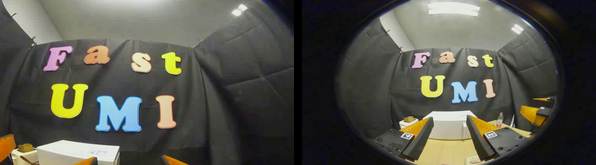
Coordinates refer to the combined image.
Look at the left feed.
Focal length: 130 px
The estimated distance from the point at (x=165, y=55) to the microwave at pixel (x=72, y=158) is one hundred eighteen centimetres.
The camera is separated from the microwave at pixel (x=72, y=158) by thirty-five centimetres.
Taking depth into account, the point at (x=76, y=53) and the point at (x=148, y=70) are seventy-one centimetres apart.
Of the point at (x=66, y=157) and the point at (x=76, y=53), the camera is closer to the point at (x=66, y=157).
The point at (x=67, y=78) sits ninety-one centimetres from the camera.
